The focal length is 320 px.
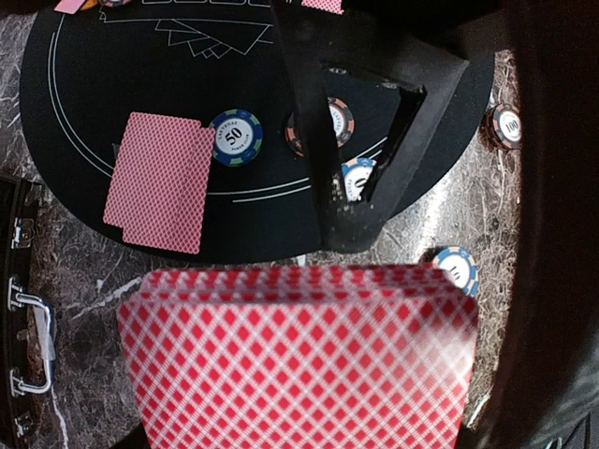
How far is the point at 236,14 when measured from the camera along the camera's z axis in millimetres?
228

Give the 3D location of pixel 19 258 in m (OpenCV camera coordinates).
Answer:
(-0.239, 0.029, 0.211)

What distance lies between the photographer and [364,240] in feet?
0.332

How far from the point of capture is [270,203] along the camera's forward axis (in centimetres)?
22.5

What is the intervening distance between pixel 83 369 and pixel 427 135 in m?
0.310

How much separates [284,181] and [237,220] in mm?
43

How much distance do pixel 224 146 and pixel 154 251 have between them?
0.309 feet

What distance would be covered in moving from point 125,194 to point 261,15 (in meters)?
0.181

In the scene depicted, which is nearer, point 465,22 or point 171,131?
point 465,22

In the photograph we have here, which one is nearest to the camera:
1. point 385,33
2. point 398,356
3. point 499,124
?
point 398,356

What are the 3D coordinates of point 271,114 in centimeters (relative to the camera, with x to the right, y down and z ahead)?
(-1.4, -8.2, 22.6)

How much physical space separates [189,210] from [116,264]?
8.2 centimetres

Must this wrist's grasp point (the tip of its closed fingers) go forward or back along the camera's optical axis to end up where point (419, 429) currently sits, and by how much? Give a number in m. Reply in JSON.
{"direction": "back", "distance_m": 0.044}

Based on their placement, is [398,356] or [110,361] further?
[110,361]

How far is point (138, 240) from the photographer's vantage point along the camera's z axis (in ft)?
0.703

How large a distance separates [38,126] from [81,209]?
0.343ft

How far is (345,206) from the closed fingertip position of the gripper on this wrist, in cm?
6.2

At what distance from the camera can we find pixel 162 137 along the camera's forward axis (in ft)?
0.704

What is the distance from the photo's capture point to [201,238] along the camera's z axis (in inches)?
8.88

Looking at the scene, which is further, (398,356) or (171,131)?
(171,131)

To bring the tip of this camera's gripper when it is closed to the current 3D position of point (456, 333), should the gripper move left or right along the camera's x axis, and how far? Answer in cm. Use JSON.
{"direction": "right", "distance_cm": 2.5}

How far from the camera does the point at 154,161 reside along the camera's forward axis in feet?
0.704

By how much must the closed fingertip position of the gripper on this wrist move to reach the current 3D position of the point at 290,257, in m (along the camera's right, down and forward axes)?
(-0.003, -0.032, 0.132)

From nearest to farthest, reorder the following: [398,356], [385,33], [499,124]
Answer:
[398,356] → [385,33] → [499,124]

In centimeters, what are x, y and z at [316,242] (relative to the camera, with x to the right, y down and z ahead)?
(1.8, 1.2, 22.4)

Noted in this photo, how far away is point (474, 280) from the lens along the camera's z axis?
8.30 inches

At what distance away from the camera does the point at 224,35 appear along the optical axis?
0.228 meters
